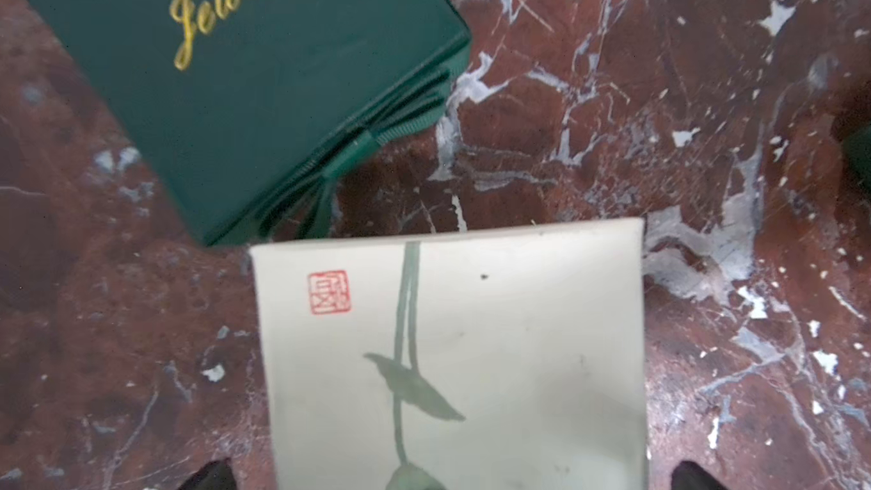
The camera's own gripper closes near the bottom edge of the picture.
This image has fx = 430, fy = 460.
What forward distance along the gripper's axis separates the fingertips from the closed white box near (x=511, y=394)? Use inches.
Approx. 0.4 inches

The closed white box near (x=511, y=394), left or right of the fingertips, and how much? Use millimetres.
Right by 12 millimetres

